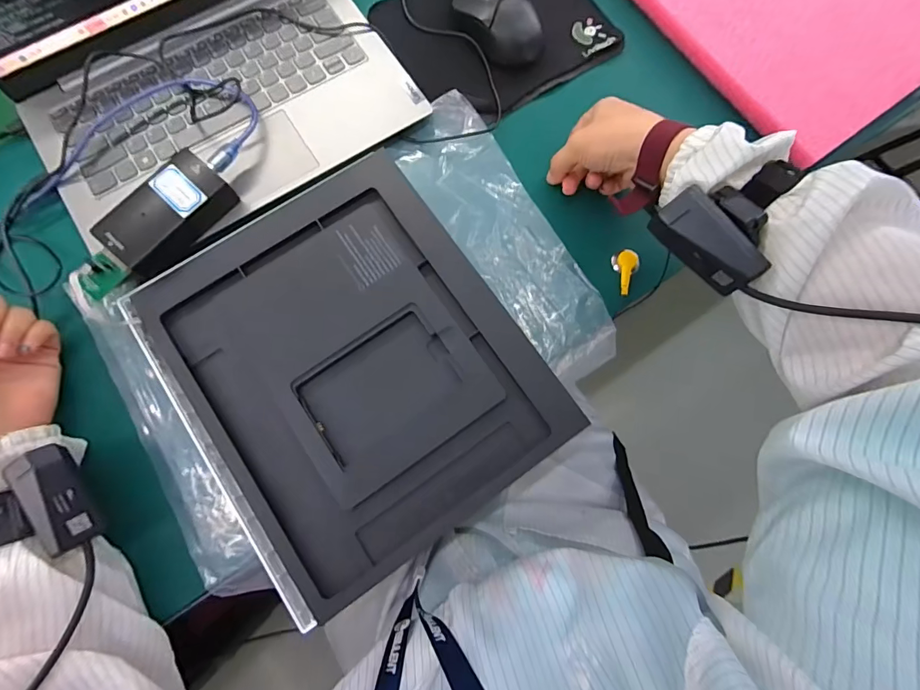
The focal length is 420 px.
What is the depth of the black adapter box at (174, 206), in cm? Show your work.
Endpoints: (113, 259), (215, 171)
Physical size ≈ 11.0 cm
Apparent size = √((215 - 113)² + (259 - 171)²) = 135 px
Distance from the camera = focal length · physical size / apparent size = 420 · 11.0 / 135 = 34.2 cm
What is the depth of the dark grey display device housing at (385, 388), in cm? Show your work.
Endpoints: (245, 225), (458, 525)
Physical size ≈ 29.5 cm
Apparent size = √((458 - 245)² + (525 - 225)²) = 368 px
Distance from the camera = focal length · physical size / apparent size = 420 · 29.5 / 368 = 33.7 cm
